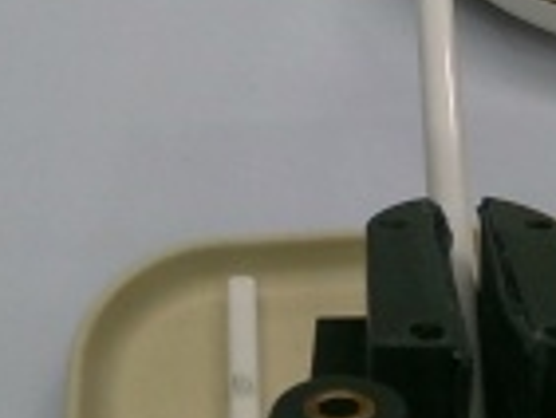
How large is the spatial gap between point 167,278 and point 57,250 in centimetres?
3.6

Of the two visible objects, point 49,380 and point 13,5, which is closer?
point 49,380

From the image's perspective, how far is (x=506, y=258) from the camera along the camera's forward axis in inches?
3.46

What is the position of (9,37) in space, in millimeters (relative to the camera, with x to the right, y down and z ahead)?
(-87, -56, 293)

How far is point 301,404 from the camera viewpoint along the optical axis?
7.0 centimetres

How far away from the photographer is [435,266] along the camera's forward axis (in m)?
0.087

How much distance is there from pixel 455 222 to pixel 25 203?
0.552ft

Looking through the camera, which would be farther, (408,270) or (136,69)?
(136,69)

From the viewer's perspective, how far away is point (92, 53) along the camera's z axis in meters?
0.290

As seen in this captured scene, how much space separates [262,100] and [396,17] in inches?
2.78

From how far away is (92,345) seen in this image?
0.198m

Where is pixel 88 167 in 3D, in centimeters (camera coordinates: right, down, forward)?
(-5.3, -1.2, 25.3)

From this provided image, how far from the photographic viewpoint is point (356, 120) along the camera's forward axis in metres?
0.274

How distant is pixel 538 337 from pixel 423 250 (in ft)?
0.065

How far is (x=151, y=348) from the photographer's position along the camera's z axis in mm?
207

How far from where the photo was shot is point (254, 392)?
0.642 feet

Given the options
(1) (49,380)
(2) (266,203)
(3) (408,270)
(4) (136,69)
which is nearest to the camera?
(3) (408,270)
